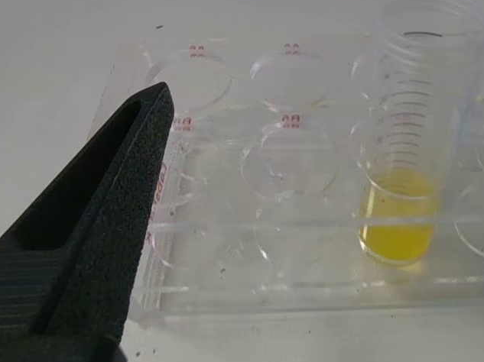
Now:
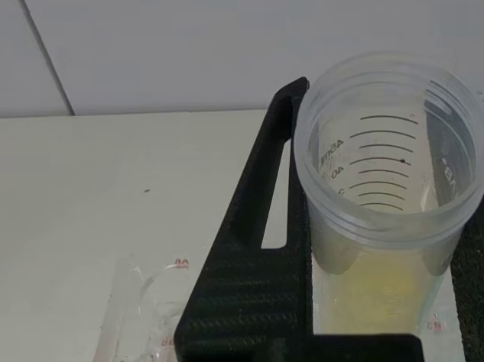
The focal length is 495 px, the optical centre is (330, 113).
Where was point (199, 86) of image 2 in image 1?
out of view
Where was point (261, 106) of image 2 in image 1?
out of view
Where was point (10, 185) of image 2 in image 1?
[10, 22]
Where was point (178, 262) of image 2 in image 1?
[194, 94]
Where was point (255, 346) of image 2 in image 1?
on the gripper
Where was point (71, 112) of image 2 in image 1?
out of view
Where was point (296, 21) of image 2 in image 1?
out of view
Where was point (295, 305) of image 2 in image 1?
on the gripper
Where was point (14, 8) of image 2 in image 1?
out of view
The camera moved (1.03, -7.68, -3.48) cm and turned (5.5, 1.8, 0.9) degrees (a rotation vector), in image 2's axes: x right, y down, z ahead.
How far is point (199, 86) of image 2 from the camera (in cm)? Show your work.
Match in image 1: out of view, so can't triangulate
Depth: about 39.2 cm
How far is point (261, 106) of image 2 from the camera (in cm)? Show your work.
Match in image 1: out of view, so can't triangulate
Depth: about 41.2 cm
